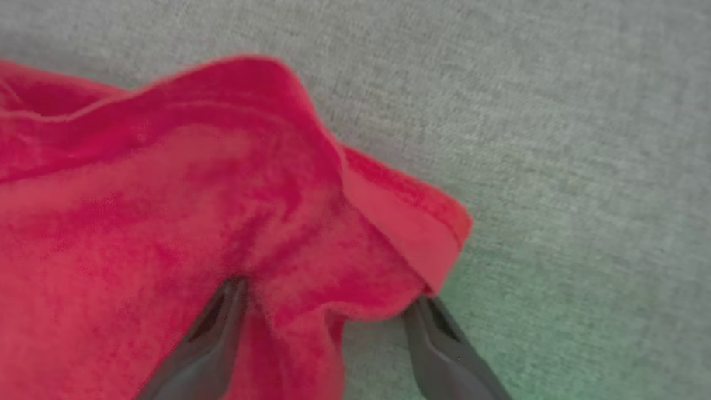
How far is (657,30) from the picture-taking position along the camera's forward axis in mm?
115

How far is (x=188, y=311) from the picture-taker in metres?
0.094

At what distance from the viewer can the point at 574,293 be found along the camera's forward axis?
10.4 centimetres

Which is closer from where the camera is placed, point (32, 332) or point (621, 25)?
point (32, 332)

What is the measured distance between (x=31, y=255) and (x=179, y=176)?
0.160ft

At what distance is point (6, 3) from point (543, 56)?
0.523 feet

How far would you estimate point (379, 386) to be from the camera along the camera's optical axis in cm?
9.7

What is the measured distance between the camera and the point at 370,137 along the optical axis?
10.5 centimetres

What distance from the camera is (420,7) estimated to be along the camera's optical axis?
112 millimetres

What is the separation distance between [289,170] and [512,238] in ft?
0.200

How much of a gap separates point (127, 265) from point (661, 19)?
0.536 ft

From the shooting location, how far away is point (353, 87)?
0.107 meters

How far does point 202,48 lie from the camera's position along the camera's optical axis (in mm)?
106

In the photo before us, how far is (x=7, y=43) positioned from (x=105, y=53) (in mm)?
33

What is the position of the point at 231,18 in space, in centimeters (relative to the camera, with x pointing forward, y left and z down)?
(10.8, 3.5, -5.2)

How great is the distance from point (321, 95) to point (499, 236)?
0.197 ft

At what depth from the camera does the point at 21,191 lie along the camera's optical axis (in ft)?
0.318

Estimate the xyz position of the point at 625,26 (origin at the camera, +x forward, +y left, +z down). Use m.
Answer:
(0.115, -0.074, -0.048)

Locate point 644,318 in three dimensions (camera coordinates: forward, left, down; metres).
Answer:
(0.104, -0.074, 0.031)
